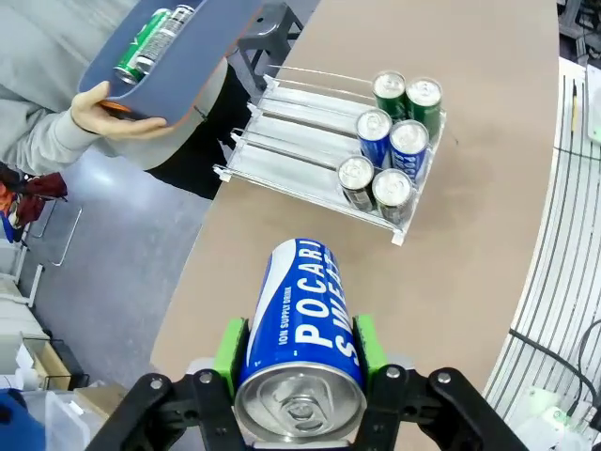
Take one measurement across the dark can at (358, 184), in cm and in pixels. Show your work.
True span ≈ 4.0 cm
Edge pixels: (340, 184), (369, 184)
Span in pixels = 369 - 340 = 29 px
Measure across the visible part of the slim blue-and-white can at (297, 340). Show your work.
True span ≈ 4.0 cm
Edge pixels: (249, 340), (353, 340)
Span in pixels = 353 - 249 = 104 px
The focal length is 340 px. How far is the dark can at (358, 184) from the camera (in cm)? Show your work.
Distance from the camera = focal length × true span / span in pixels = 340 × 4.0 / 29 = 46.9 cm
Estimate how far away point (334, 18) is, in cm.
70.0
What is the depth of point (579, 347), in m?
0.494
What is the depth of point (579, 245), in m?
0.541
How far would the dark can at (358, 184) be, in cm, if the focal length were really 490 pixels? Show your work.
Distance from the camera = focal length × true span / span in pixels = 490 × 4.0 / 29 = 67.6 cm
